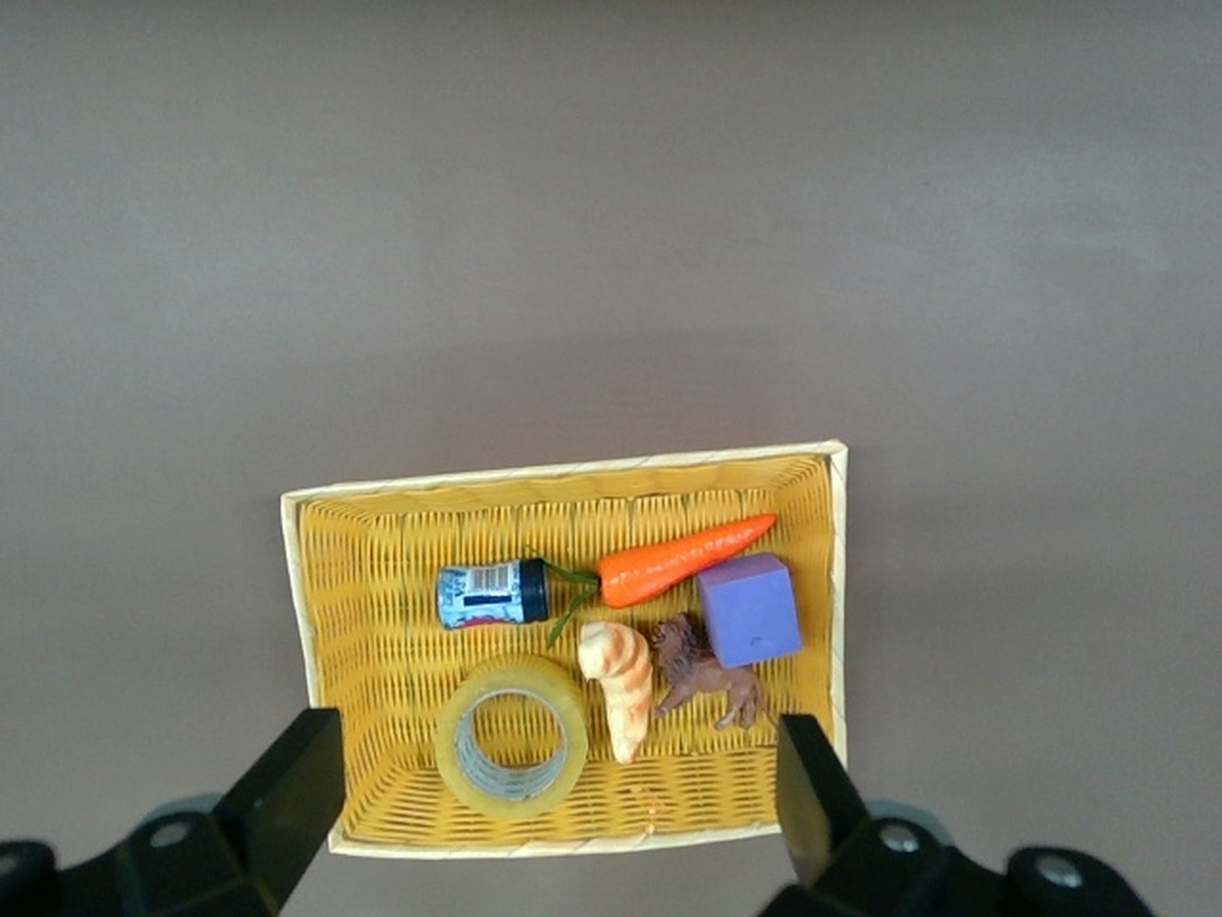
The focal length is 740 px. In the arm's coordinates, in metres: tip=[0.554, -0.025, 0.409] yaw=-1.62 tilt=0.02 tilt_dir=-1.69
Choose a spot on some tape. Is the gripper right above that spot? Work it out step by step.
Tape: pixel (510, 793)
Spot straight below the gripper: (584, 485)
Offset right in the picture ~ -0.061 m
Offset up in the picture ~ -0.229 m
Picture right, in the arm's axes = (cos(yaw), sin(yaw)) = (cos(-1.62), sin(-1.62)) = (-0.049, -0.999)
Picture up, in the arm's axes = (-sin(yaw), cos(yaw)) = (0.999, -0.049)
Move = offset right * picture right + offset up * picture up = -0.061 * (-0.049, -0.999) + (-0.229) * (0.999, -0.049) = (-0.226, 0.072) m
Goal = tip + move = (0.554, -0.025) + (-0.226, 0.072) = (0.328, 0.047) m
Distance to move = sqrt((-0.226)**2 + 0.072**2) = 0.237 m
Lined up (within 0.02 m)? 0.237 >= 0.02, so no
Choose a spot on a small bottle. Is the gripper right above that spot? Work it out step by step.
Small bottle: pixel (503, 593)
Spot straight below the gripper: (584, 485)
Offset right in the picture ~ -0.060 m
Offset up in the picture ~ -0.076 m
Picture right, in the arm's axes = (cos(yaw), sin(yaw)) = (cos(-1.62), sin(-1.62)) = (-0.049, -0.999)
Picture up, in the arm's axes = (-sin(yaw), cos(yaw)) = (0.999, -0.049)
Move = offset right * picture right + offset up * picture up = -0.060 * (-0.049, -0.999) + (-0.076) * (0.999, -0.049) = (-0.073, 0.064) m
Goal = tip + move = (0.554, -0.025) + (-0.073, 0.064) = (0.481, 0.039) m
Distance to move = sqrt((-0.073)**2 + 0.064**2) = 0.097 m
Lined up (within 0.02 m)? 0.097 >= 0.02, so no
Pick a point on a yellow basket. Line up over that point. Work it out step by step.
Yellow basket: pixel (367, 545)
Spot straight below the gripper: (584, 485)
Offset right in the picture ~ -0.168 m
Offset up in the picture ~ -0.048 m
Picture right, in the arm's axes = (cos(yaw), sin(yaw)) = (cos(-1.62), sin(-1.62)) = (-0.049, -0.999)
Picture up, in the arm's axes = (-sin(yaw), cos(yaw)) = (0.999, -0.049)
Move = offset right * picture right + offset up * picture up = -0.168 * (-0.049, -0.999) + (-0.048) * (0.999, -0.049) = (-0.040, 0.170) m
Goal = tip + move = (0.554, -0.025) + (-0.040, 0.170) = (0.514, 0.145) m
Distance to move = sqrt((-0.040)**2 + 0.170**2) = 0.175 m
Lined up already (within 0.02 m)? 0.175 >= 0.02, so no
